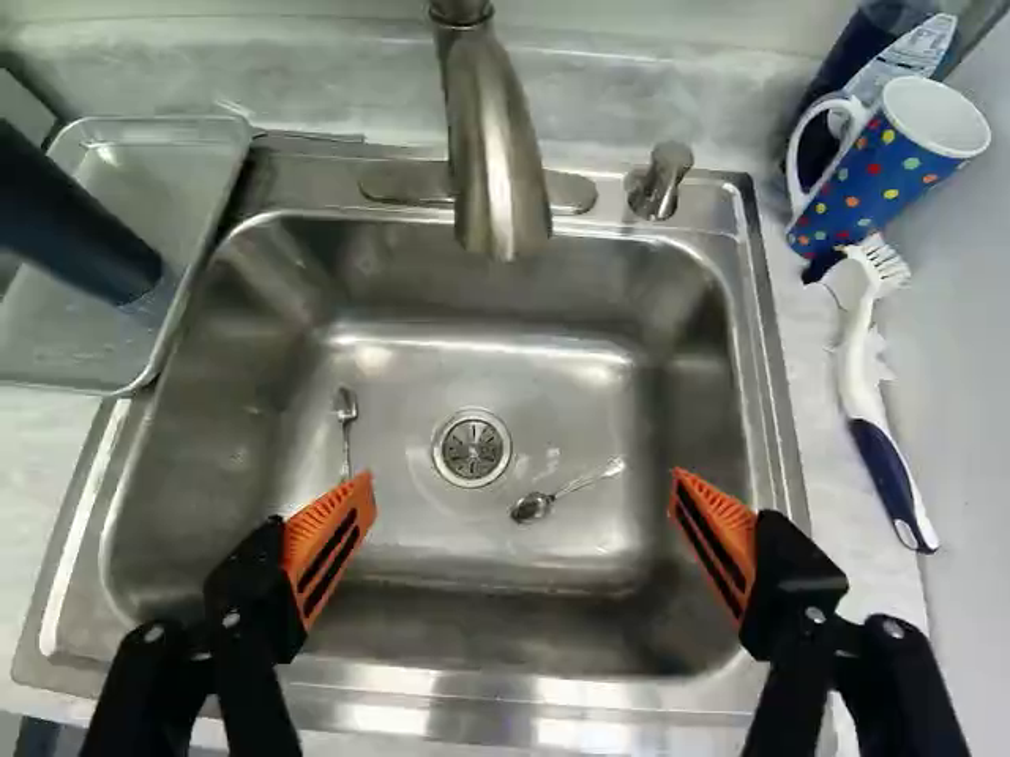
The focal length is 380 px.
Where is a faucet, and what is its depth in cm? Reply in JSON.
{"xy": [491, 142], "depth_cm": 17.5}
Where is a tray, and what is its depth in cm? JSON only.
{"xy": [182, 166], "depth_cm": 42.0}
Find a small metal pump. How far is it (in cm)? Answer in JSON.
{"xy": [662, 180], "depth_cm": 37.6}
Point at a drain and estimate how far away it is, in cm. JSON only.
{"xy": [471, 450], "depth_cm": 54.5}
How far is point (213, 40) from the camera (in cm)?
36.2
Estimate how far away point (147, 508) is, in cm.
34.0
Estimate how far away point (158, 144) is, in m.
0.428
